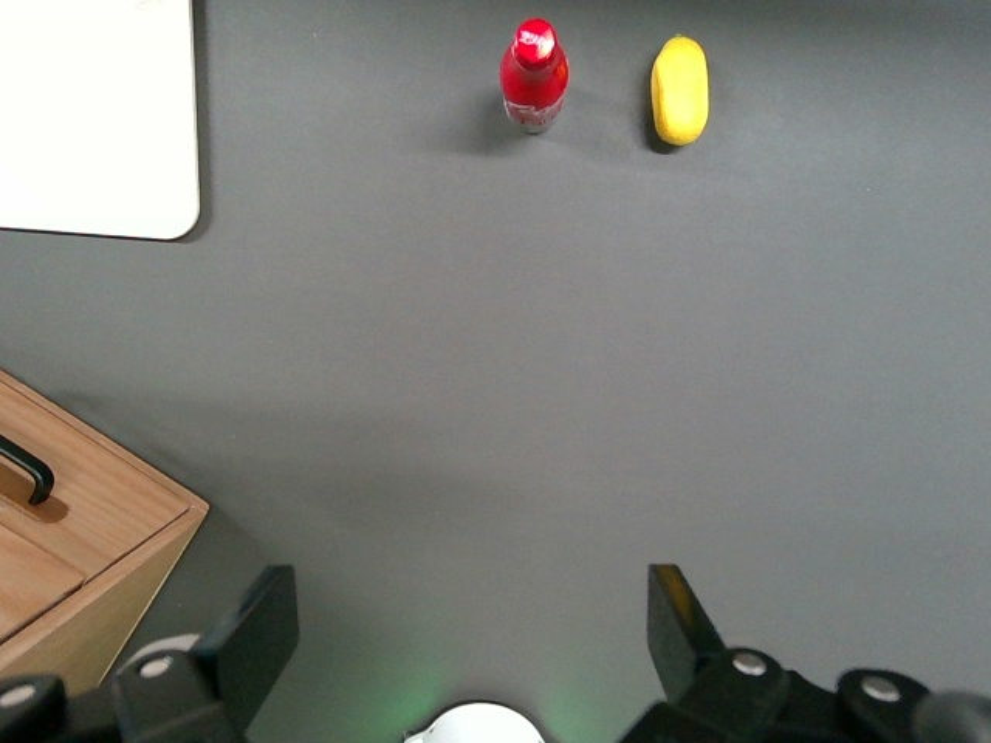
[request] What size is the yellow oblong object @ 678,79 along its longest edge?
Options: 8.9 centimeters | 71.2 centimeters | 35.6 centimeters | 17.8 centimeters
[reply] 8.9 centimeters
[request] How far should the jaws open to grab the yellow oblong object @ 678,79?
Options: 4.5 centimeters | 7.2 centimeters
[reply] 4.5 centimeters
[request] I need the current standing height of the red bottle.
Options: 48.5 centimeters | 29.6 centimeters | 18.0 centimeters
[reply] 18.0 centimeters
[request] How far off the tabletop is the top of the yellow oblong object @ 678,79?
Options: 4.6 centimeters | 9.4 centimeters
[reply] 4.6 centimeters
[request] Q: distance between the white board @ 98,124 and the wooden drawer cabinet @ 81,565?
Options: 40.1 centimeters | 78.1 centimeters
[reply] 40.1 centimeters
